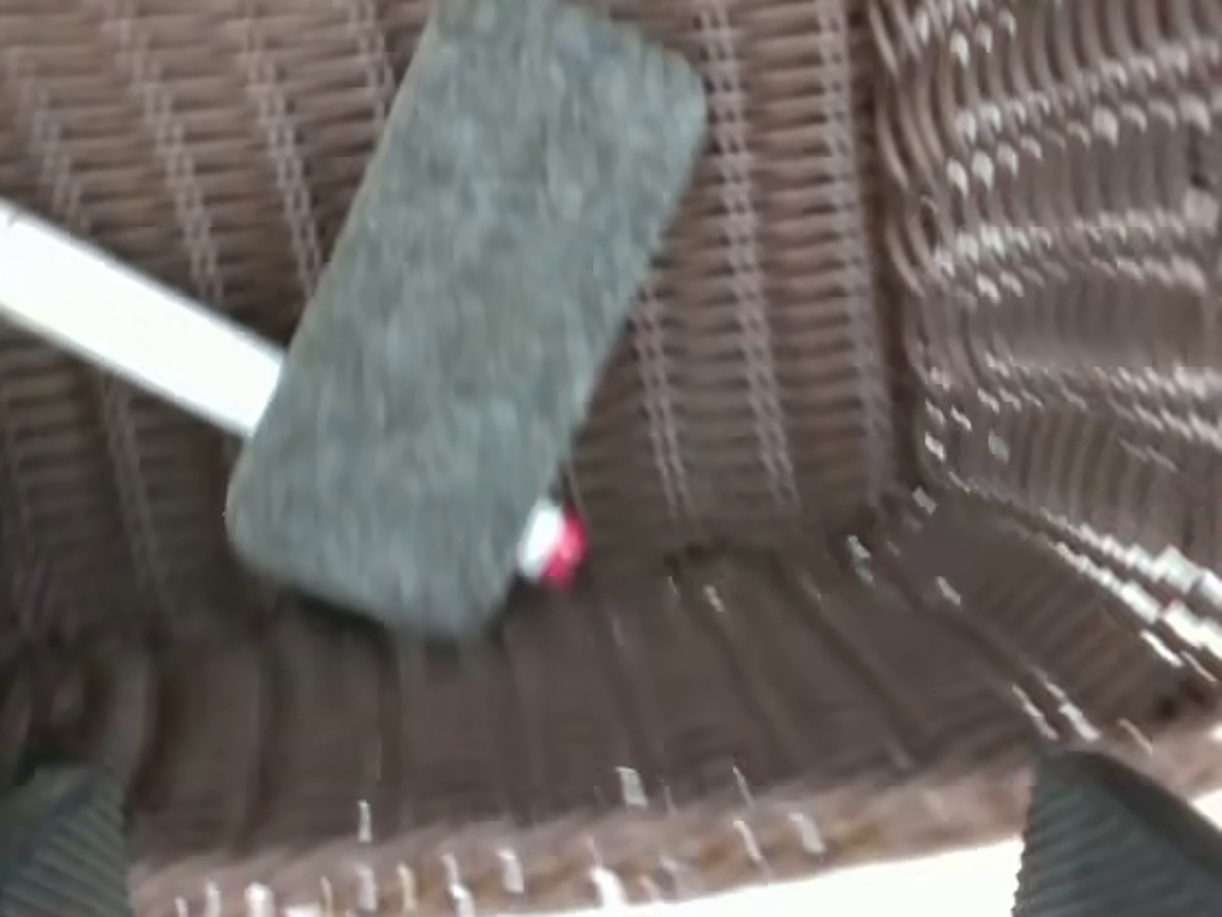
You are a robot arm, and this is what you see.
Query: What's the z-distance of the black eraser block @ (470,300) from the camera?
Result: 22.4cm
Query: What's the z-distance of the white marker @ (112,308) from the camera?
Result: 23.1cm
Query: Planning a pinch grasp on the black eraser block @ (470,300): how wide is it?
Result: 5.0cm
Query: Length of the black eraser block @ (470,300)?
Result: 11.0cm
